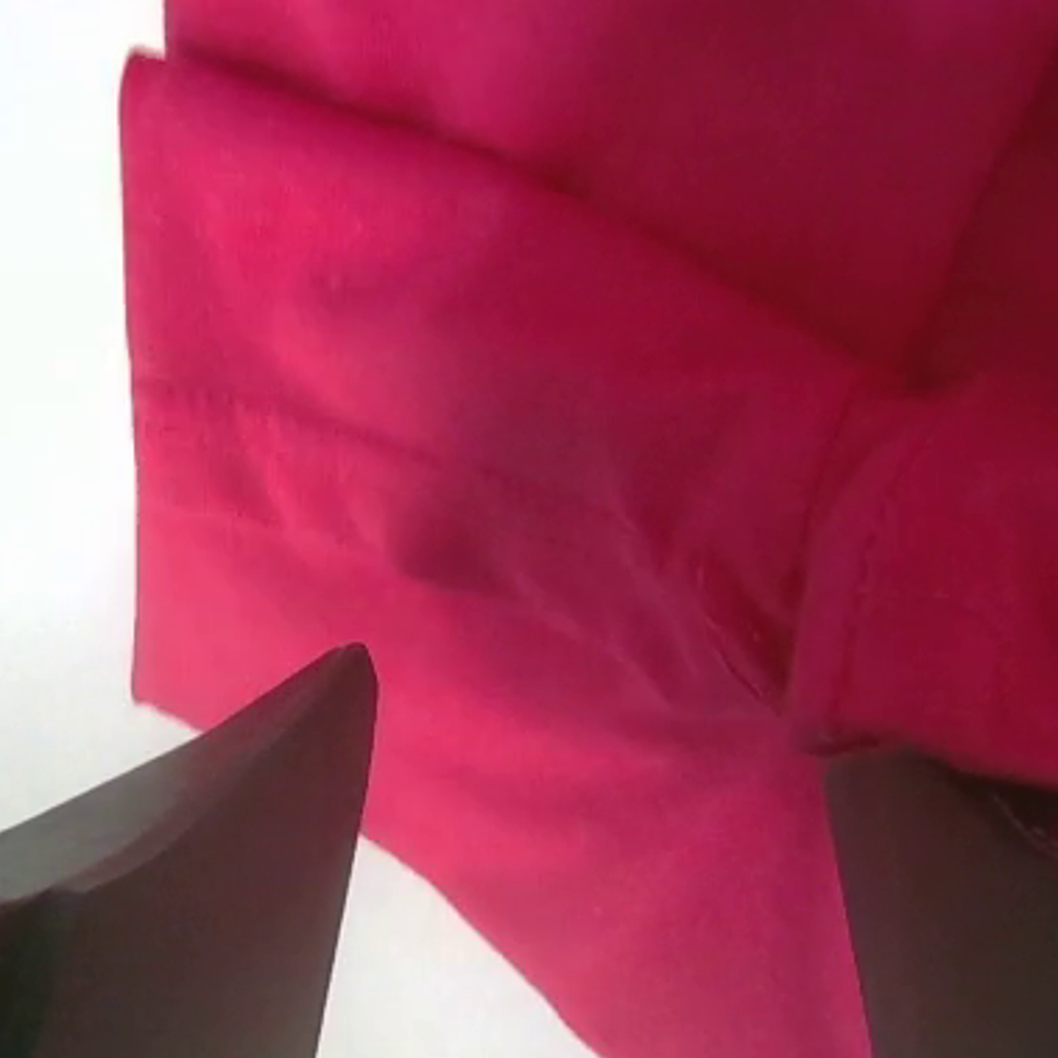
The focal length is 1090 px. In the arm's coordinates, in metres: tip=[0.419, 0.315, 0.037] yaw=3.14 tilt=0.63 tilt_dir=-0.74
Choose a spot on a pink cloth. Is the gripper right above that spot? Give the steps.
Pink cloth: pixel (755, 325)
Going straight down, the gripper lands at: (596, 681)
Gap right in the picture: about 0.020 m
Gap up in the picture: about 0.053 m
Picture right, in the arm's axes = (cos(yaw), sin(yaw)) = (cos(3.14), sin(3.14)) = (-1.000, 0.002)
Picture up, in the arm's axes = (-sin(yaw), cos(yaw)) = (-0.002, -1.000)
Move = gap right * picture right + gap up * picture up = 0.020 * (-1.000, 0.002) + 0.053 * (-0.002, -1.000) = (-0.020, -0.053) m
Goal = tip + move = (0.419, 0.315) + (-0.020, -0.053) = (0.399, 0.262) m
Length of the move = sqrt((-0.020)^2 + (-0.053)^2) = 0.057 m
Lined up (within 0.02 m)? 0.057 >= 0.02, so no
